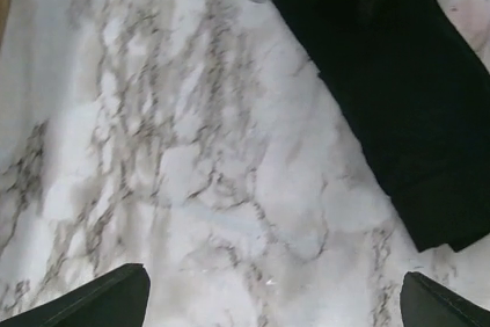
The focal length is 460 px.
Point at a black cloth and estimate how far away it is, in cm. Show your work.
Pixel: (446, 149)
Opposite edges: (351, 127), (475, 54)
Apparent size = sqrt((475 - 351)**2 + (127 - 54)**2) = 144 px
True size ~ 8.8 cm
Distance from the camera = focal length * true size / apparent size = 460 * 8.8 / 144 = 28.1 cm
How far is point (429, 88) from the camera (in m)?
0.283
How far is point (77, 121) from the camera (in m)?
0.339
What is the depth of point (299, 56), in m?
0.312
